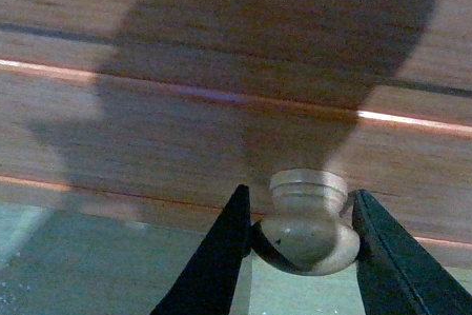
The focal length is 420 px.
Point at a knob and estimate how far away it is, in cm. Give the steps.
Position in the image: (305, 228)
Opposite edges: (296, 168), (318, 275)
Span in the image = √((318 − 296)² + (275 − 168)²) = 109 px
Real span ≈ 2.3 cm
Distance from the camera = focal length × real span ÷ span in the image = 420 × 2.3 ÷ 109 = 8.9 cm
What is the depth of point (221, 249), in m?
0.07
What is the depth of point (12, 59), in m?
0.07
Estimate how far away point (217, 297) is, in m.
0.07
